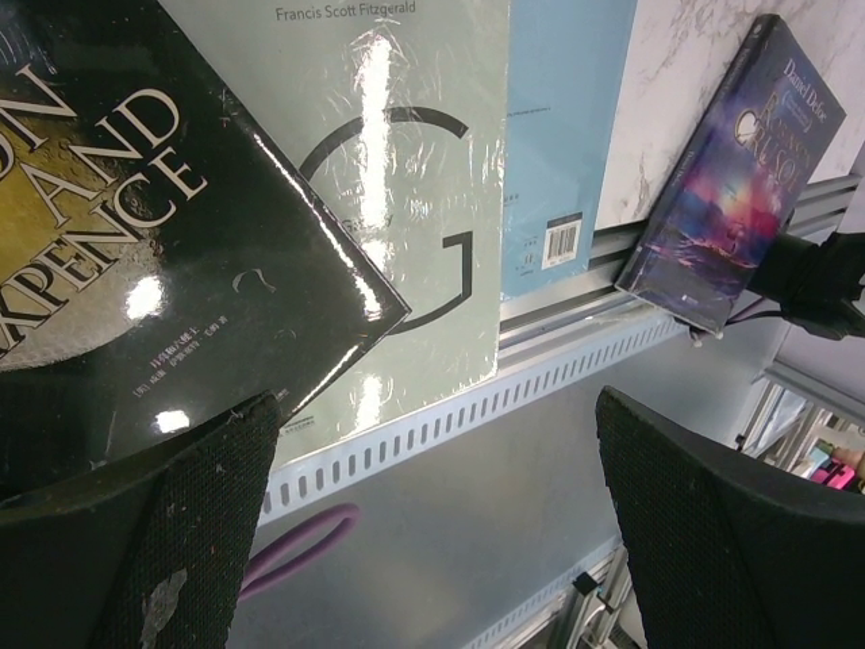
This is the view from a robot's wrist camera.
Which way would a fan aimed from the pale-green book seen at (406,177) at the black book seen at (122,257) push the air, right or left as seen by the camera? Left.
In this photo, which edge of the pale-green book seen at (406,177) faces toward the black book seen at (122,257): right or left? Left.
